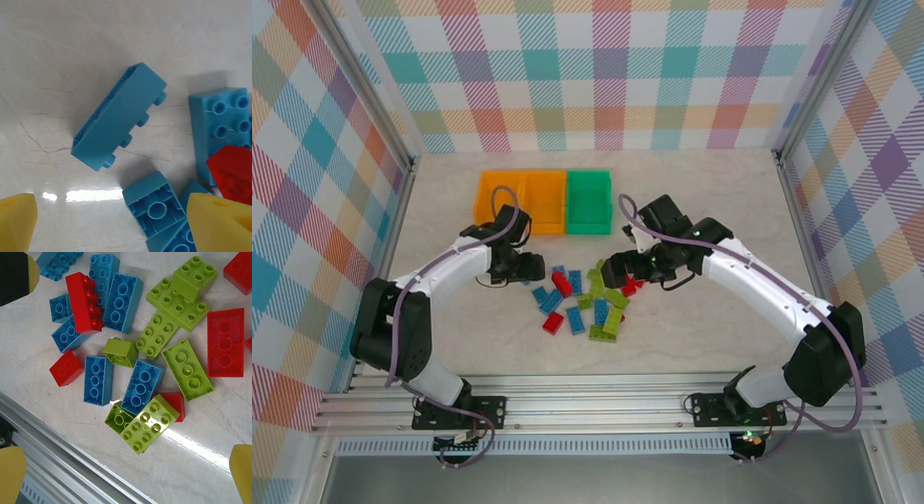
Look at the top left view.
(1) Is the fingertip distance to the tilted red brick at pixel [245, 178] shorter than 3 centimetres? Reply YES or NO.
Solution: NO
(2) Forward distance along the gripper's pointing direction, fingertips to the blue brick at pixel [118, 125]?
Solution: Close to 3.5 centimetres.
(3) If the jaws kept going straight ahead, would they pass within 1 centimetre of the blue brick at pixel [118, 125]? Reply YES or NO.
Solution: NO
